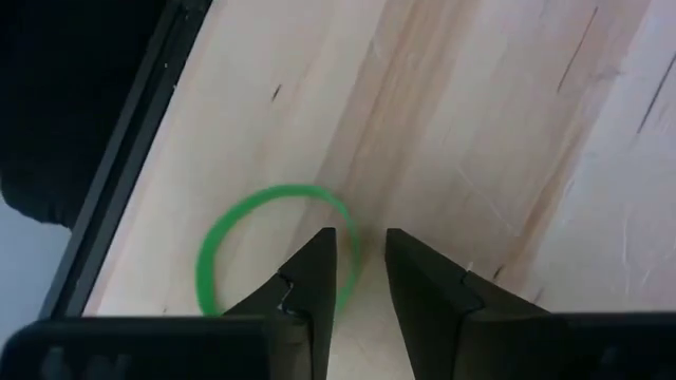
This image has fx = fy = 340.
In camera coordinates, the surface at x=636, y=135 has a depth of 92 mm.
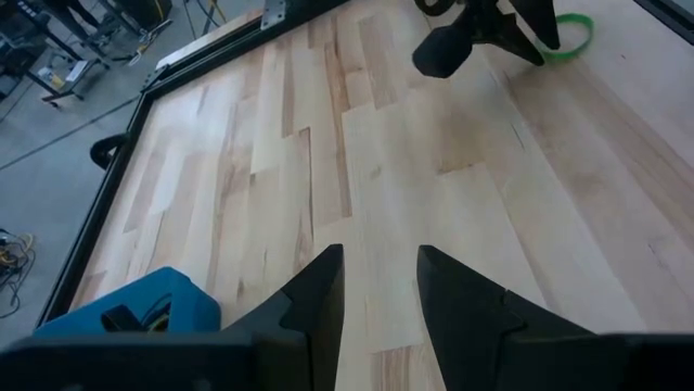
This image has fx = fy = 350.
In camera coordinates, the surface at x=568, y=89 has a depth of 318 mm.
